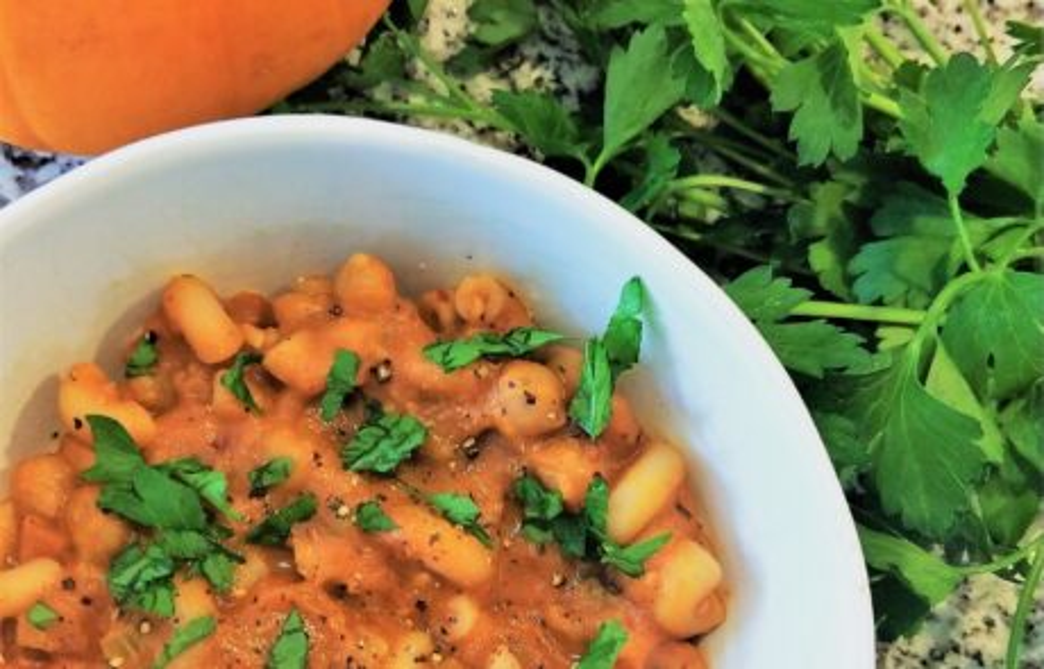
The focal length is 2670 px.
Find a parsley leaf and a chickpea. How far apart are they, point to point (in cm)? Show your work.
Parsley leaf: pixel (918, 447), depth ≈ 45.3 cm
Chickpea: pixel (527, 400), depth ≈ 44.2 cm
Difference in the image plane ≈ 6.7 cm
Depth difference = 45.3 - 44.2 = 1.1 cm
Distance = √(difference in the image plane² + depth difference²) = √(6.7² + 1.1²) = 6.8 cm
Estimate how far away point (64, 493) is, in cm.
44.7
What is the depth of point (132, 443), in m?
0.442
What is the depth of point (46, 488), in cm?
44.6
